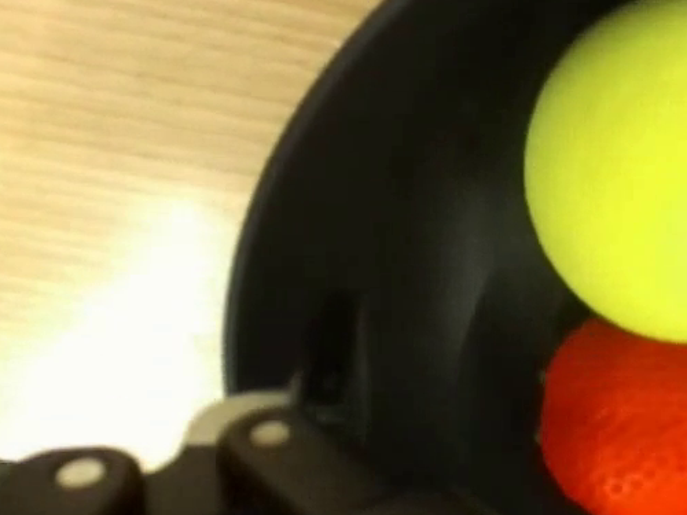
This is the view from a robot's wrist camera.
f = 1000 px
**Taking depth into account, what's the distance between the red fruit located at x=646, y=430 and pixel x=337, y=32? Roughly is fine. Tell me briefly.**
I'd say 10 cm.

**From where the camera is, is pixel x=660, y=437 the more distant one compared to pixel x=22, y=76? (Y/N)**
N

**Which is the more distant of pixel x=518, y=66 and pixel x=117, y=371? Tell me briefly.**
Looks like pixel x=117, y=371.

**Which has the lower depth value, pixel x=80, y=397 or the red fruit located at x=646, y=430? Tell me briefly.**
The red fruit located at x=646, y=430 is in front.

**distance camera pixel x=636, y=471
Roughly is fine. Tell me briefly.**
Somewhere near 18 cm.

